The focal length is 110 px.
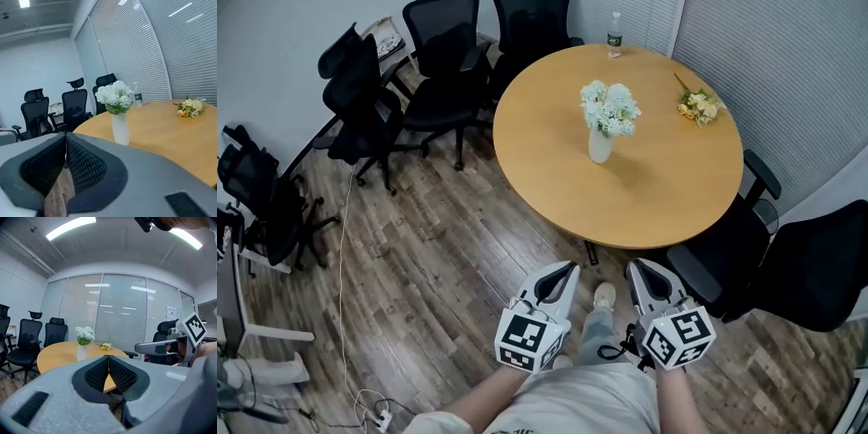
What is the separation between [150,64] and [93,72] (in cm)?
148.4

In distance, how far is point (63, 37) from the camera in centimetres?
252.5

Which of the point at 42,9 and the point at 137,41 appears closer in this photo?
the point at 137,41

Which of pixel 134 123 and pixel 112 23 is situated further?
pixel 112 23

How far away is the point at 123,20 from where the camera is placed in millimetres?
1188

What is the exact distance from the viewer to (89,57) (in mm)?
2258

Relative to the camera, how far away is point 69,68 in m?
2.744

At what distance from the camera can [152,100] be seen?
4.668 feet

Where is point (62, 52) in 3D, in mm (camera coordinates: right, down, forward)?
(-1243, -1594, 2587)

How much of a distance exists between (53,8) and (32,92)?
255.8cm

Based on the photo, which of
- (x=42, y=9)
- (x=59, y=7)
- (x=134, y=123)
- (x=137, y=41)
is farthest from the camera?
(x=59, y=7)

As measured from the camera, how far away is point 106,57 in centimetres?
180.9

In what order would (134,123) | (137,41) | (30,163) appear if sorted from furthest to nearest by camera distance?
1. (137,41)
2. (134,123)
3. (30,163)

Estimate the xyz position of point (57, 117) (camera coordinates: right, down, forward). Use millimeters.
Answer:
(-1384, 313, 2828)

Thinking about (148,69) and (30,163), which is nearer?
(30,163)

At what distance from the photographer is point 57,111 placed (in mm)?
2800

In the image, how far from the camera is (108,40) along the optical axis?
1.570 metres

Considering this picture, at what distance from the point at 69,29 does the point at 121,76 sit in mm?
2170

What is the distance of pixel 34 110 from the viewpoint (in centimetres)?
130.7

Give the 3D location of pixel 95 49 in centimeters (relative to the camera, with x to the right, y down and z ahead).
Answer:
(-20.7, -118.7, 197.0)

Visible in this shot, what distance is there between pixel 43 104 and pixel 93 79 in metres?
1.401

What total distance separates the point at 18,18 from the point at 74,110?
2.912 metres

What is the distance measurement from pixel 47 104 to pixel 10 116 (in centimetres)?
168.9
